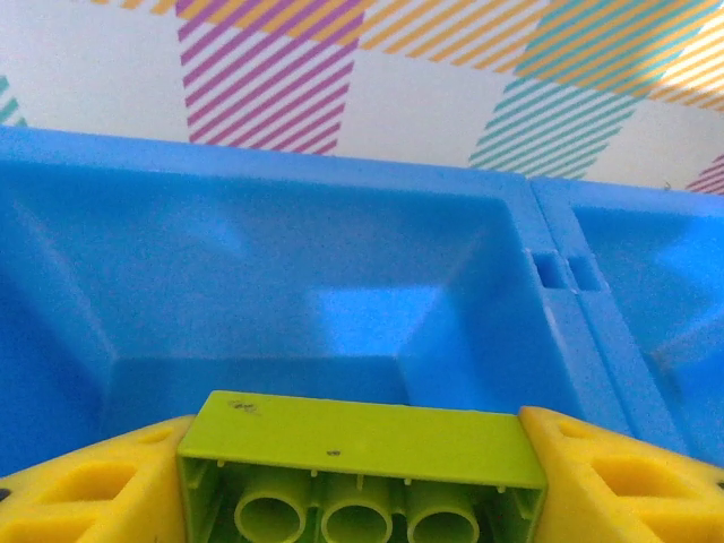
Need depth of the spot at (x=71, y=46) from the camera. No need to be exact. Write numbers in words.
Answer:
eight inches
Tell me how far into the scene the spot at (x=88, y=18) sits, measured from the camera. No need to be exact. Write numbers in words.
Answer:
eight inches
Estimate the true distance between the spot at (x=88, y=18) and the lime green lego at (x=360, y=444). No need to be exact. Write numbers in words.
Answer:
nine inches
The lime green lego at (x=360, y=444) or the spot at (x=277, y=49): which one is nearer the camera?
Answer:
the lime green lego at (x=360, y=444)
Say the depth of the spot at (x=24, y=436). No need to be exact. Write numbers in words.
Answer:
five inches
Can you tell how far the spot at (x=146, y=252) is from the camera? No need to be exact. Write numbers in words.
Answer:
five inches
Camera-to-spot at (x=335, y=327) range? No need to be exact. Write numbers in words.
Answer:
seven inches
